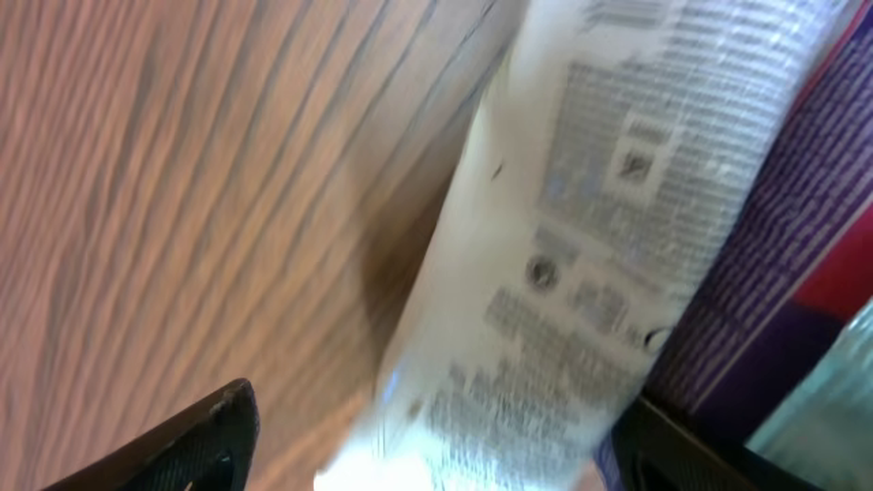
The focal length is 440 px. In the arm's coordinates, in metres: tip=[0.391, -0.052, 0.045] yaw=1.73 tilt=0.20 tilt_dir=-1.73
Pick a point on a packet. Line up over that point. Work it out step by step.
Packet: at (637, 97)
Where the gripper would land: (442, 368)
Offset right in the image: about 0.034 m
Offset up in the image: about 0.063 m
Image right, in the arm's axes = (cos(yaw), sin(yaw)) = (cos(1.73), sin(1.73)) = (-0.159, 0.987)
Image up, in the arm's axes = (-sin(yaw), cos(yaw)) = (-0.987, -0.159)
Move = offset right * image right + offset up * image up = 0.034 * (-0.159, 0.987) + 0.063 * (-0.987, -0.159) = (-0.068, 0.024) m
New position = tip + move = (0.391, -0.052) + (-0.068, 0.024) = (0.323, -0.028) m
Distance to move = sqrt((-0.068)^2 + 0.024^2) = 0.072 m
Lined up before the move (within 0.02 m)? 0.072 >= 0.02, so no
